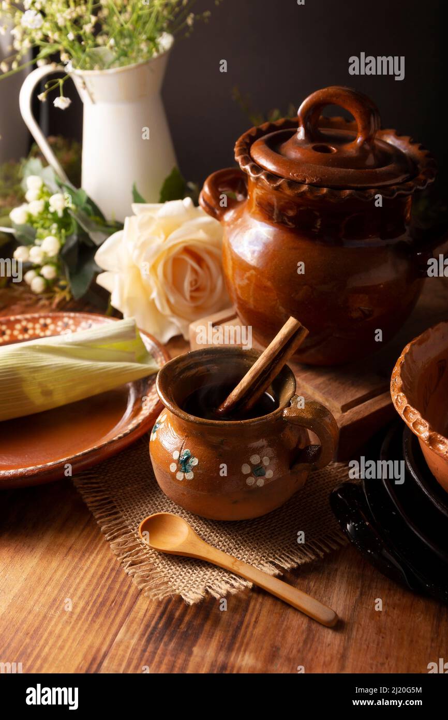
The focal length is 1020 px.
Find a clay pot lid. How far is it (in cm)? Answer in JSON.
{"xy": [334, 150], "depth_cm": 76.7}
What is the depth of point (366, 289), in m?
0.782
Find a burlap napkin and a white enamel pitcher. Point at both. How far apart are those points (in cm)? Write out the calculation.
Burlap napkin: at (238, 539), depth ≈ 73.5 cm
White enamel pitcher: at (114, 132), depth ≈ 97.5 cm
Gap across the image ≈ 36.4 cm
Depth gap = 97.5 - 73.5 = 24.0 cm
Straight-line distance = √(gap across the image² + depth gap²) = √(36.4² + 24.0²) = 43.6 cm
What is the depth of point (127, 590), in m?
0.709
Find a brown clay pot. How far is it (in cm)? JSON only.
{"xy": [323, 227], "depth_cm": 77.1}
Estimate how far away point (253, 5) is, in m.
1.054
